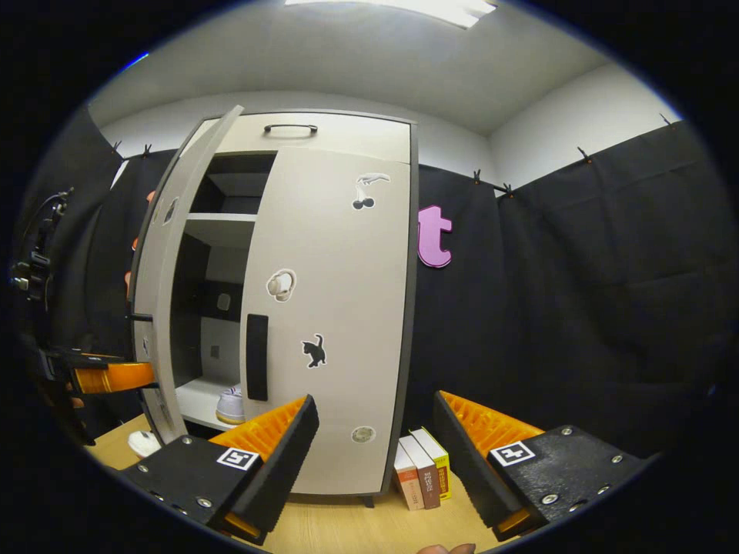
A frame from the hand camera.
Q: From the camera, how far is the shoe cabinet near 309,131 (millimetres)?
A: 445 millimetres
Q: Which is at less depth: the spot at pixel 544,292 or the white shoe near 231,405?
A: The white shoe near 231,405
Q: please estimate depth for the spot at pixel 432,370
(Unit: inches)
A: 30.5 inches
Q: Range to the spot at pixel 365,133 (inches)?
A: 18.2 inches
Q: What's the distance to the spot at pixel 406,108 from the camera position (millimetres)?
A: 1695 millimetres
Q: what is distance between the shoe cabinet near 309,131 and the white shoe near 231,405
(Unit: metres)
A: 0.680 metres
